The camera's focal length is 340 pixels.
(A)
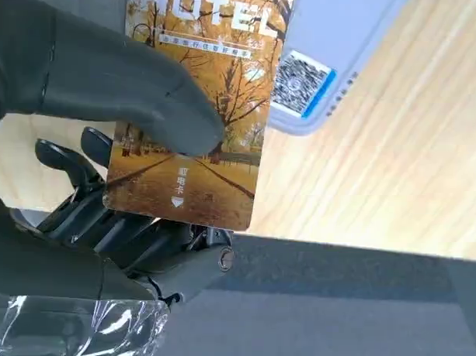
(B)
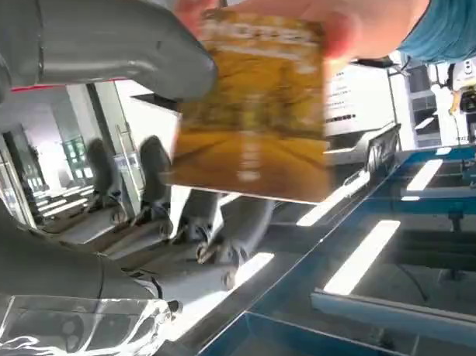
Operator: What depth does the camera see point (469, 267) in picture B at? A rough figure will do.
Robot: 2.98 m
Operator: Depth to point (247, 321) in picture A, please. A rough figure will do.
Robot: 1.76 m
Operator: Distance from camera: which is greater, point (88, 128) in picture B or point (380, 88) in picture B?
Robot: point (380, 88) in picture B
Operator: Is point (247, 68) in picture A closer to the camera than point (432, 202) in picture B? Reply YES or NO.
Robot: YES
